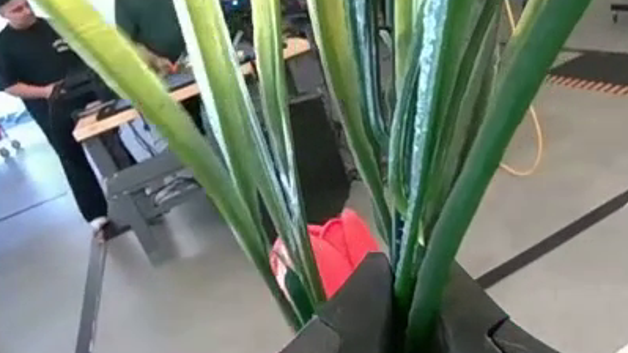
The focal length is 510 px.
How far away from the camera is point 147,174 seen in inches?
110.39

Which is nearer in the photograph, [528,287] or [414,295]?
[414,295]

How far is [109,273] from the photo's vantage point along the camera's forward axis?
2982mm

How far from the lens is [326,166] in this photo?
263.0cm

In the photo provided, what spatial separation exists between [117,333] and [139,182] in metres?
0.794

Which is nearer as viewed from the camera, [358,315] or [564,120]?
[358,315]

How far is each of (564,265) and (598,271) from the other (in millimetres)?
122

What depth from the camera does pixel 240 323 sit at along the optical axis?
6.982ft

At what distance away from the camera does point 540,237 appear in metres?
1.976

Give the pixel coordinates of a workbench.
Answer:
[181, 96]

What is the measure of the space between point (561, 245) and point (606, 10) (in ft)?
10.640

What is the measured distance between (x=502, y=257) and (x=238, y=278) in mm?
1221

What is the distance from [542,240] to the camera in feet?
6.403

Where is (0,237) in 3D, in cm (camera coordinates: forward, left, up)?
(409.6, 242.3, -47.3)

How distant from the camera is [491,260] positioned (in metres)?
1.952

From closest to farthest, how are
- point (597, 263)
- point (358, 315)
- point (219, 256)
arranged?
point (358, 315), point (597, 263), point (219, 256)

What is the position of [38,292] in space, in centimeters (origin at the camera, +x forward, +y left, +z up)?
(306.3, 160.3, -67.8)

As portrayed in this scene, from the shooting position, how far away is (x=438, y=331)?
0.072 metres
